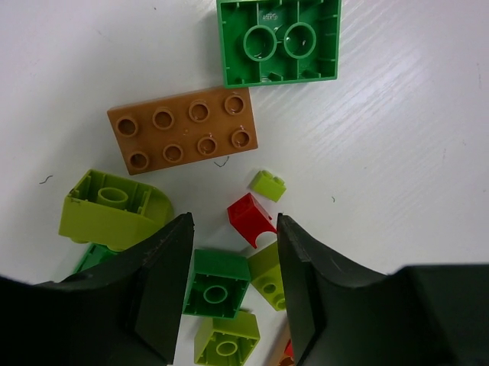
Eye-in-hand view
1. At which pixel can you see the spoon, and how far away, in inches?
No spoon in view, so I can't say.
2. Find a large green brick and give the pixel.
<279, 42>
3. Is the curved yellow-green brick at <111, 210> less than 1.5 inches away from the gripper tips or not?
No.
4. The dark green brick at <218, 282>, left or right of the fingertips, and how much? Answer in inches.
Maybe 0.4 inches left.
